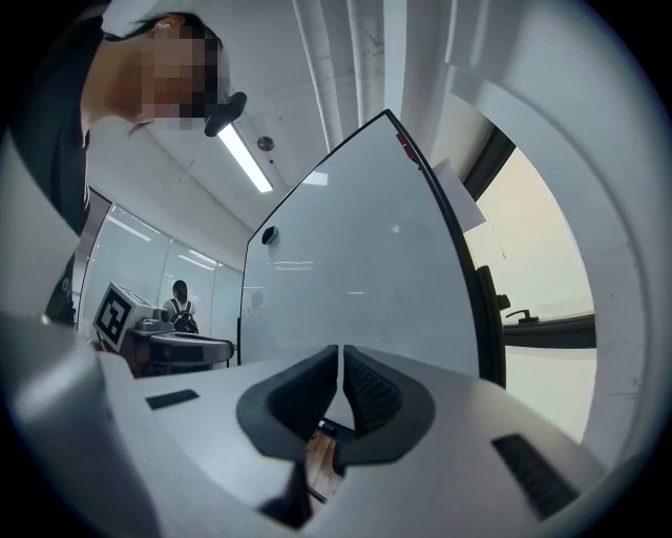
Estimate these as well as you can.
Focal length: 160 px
| depth reading for the surface at 395,312 | 0.29 metres. |
| depth to the surface at 267,140 | 1.44 metres. |
| dist the surface at 233,282 to the surface at 395,312 | 3.83 metres. |
| the surface at 233,282 z-depth | 3.21 metres. |
| direct distance the surface at 222,272–the surface at 305,190 | 3.30 metres. |
| the surface at 305,190 camera depth | 0.64 metres. |
| camera-to-surface at 222,272 distance | 2.94 metres. |
